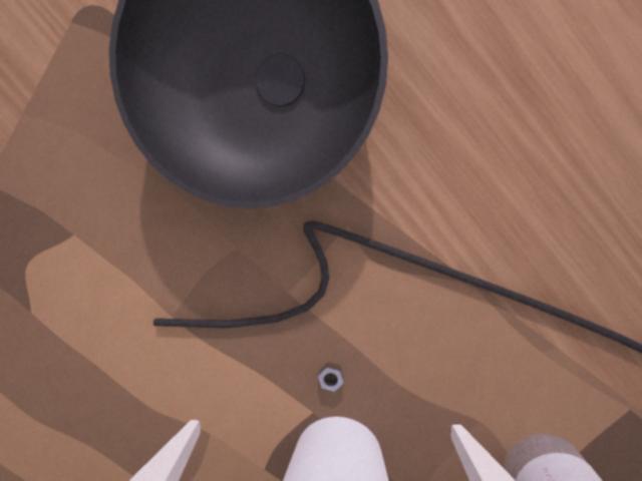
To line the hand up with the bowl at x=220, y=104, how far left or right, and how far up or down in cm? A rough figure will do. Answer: 5 cm left, 14 cm up
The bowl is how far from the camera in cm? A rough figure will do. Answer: 19 cm
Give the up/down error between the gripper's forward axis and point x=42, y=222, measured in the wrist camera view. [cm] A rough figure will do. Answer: 8 cm up
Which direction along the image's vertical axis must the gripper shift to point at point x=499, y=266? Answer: Up
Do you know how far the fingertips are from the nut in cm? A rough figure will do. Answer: 6 cm
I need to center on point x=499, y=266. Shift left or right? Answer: Right
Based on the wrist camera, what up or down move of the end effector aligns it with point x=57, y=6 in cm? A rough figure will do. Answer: 19 cm up
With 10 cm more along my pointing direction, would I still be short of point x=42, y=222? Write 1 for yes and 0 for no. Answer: 0
